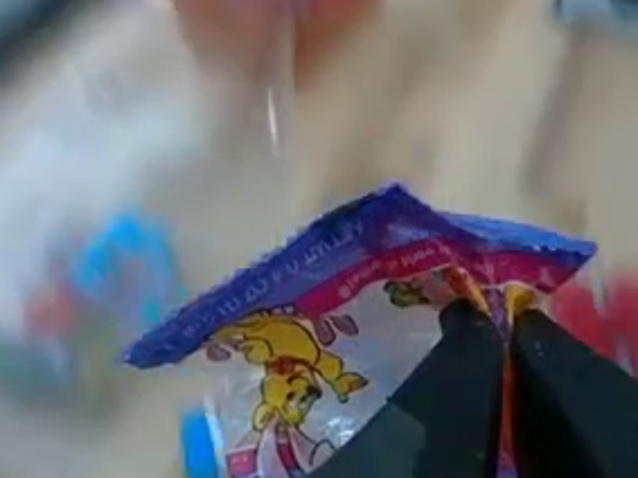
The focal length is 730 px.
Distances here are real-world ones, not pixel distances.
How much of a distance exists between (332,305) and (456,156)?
30.3 centimetres

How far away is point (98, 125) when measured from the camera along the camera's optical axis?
1.456 feet

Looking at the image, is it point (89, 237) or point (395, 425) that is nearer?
point (395, 425)

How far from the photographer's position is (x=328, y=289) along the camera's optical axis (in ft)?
0.408

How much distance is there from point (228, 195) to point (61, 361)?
0.120m

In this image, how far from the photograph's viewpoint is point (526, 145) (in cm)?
41.4

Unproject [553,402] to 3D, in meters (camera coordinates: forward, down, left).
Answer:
(0.075, 0.017, -0.025)

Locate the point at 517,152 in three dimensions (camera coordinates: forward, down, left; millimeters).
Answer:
(411, -50, -115)

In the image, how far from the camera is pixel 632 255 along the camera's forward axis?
1.183ft

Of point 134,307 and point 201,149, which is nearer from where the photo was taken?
point 134,307

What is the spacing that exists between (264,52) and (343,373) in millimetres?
351

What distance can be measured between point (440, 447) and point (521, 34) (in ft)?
1.514

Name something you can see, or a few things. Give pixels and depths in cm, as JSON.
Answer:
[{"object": "purple multicolour candy", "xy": [352, 330], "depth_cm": 12.4}]

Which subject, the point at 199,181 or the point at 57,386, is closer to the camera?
the point at 57,386

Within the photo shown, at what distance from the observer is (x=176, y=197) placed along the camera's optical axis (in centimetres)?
40.4

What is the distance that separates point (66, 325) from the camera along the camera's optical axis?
34.5cm

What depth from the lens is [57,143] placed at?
436mm

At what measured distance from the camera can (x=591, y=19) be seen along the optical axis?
487mm
